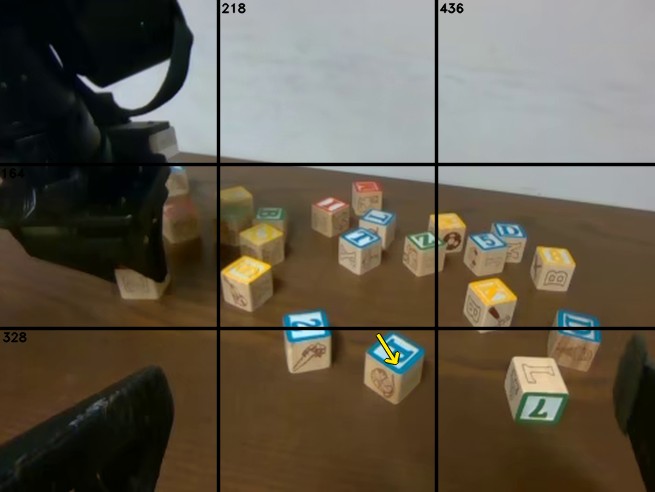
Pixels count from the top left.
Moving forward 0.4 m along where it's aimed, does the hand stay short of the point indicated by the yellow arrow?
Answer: no
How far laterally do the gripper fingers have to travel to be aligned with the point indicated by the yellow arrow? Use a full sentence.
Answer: The sideways correction needed to align the end effector with the point indicated by the yellow arrow is 0.002 m right.
